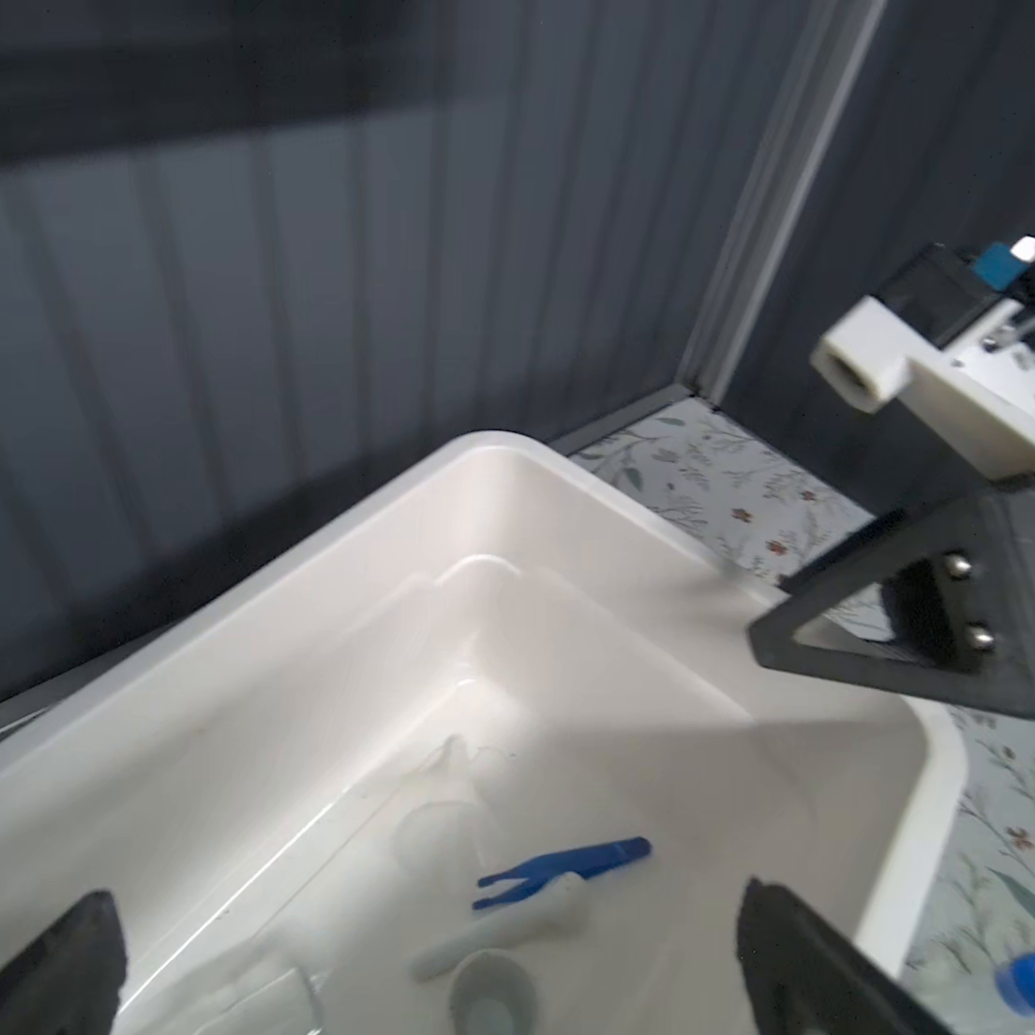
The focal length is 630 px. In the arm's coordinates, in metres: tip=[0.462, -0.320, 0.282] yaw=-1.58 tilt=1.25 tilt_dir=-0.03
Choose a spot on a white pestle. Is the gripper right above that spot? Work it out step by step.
White pestle: pixel (553, 911)
Going straight down, the gripper lands: below the image
Gap right in the image ~ 0.077 m
Gap up in the image ~ 0.083 m
Image right, in the arm's axes = (cos(yaw), sin(yaw)) = (cos(-1.58), sin(-1.58)) = (-0.009, -1.000)
Image up, in the arm's axes = (-sin(yaw), cos(yaw)) = (1.000, -0.009)
Move = gap right * image right + gap up * image up = 0.077 * (-0.009, -1.000) + 0.083 * (1.000, -0.009) = (0.082, -0.078) m
New position = tip + move = (0.462, -0.320) + (0.082, -0.078) = (0.544, -0.398) m
Length of the move = sqrt(0.082**2 + (-0.078)**2) = 0.113 m
Lined up (within 0.02 m)? 0.113 >= 0.02, so no
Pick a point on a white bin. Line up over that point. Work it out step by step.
White bin: pixel (247, 783)
Going straight down, the gripper lands: below the image
Gap right in the image ~ -0.082 m
Gap up in the image ~ 0.120 m
Image right, in the arm's axes = (cos(yaw), sin(yaw)) = (cos(-1.58), sin(-1.58)) = (-0.009, -1.000)
Image up, in the arm's axes = (-sin(yaw), cos(yaw)) = (1.000, -0.009)
Move = gap right * image right + gap up * image up = -0.082 * (-0.009, -1.000) + 0.120 * (1.000, -0.009) = (0.121, 0.081) m
New position = tip + move = (0.462, -0.320) + (0.121, 0.081) = (0.583, -0.239) m
Length of the move = sqrt(0.121**2 + 0.081**2) = 0.146 m
Lined up already (within 0.02 m)? 0.146 >= 0.02, so no
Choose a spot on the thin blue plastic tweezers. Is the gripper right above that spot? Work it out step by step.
Thin blue plastic tweezers: pixel (603, 857)
Going straight down, the gripper lands: below the image
Gap right in the image ~ 0.109 m
Gap up in the image ~ 0.109 m
Image right, in the arm's axes = (cos(yaw), sin(yaw)) = (cos(-1.58), sin(-1.58)) = (-0.009, -1.000)
Image up, in the arm's axes = (-sin(yaw), cos(yaw)) = (1.000, -0.009)
Move = gap right * image right + gap up * image up = 0.109 * (-0.009, -1.000) + 0.109 * (1.000, -0.009) = (0.108, -0.110) m
New position = tip + move = (0.462, -0.320) + (0.108, -0.110) = (0.570, -0.430) m
Length of the move = sqrt(0.108**2 + (-0.110)**2) = 0.154 m
Lined up (within 0.02 m)? 0.154 >= 0.02, so no
